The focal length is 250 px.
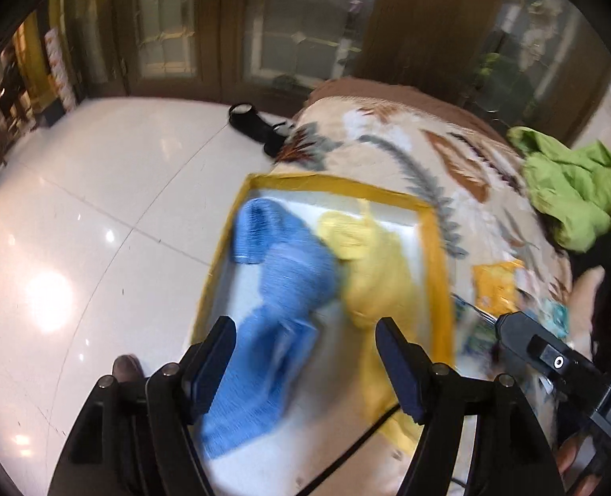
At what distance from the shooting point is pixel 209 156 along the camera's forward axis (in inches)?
34.05

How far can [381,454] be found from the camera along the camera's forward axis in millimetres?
144

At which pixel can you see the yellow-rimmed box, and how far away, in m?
(432,241), 0.212 m

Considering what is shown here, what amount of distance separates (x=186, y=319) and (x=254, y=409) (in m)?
0.502

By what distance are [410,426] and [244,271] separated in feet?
0.636

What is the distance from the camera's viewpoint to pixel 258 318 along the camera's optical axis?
16.4cm

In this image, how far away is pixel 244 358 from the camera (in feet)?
0.519

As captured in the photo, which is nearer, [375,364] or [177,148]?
[375,364]

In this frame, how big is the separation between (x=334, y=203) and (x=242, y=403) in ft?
0.642

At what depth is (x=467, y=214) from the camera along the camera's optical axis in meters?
0.286

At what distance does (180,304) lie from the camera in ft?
1.907

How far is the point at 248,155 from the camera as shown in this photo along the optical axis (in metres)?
0.888

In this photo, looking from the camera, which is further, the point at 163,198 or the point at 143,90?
the point at 143,90

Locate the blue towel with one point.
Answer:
(284,273)

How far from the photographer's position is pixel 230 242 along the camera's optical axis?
19.6 centimetres

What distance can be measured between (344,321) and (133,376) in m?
0.559

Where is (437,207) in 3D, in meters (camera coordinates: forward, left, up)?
(0.283, -0.172, 0.054)

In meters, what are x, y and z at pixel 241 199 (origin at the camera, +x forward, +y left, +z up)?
(0.207, 0.056, 0.043)

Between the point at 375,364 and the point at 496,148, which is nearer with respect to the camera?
the point at 375,364
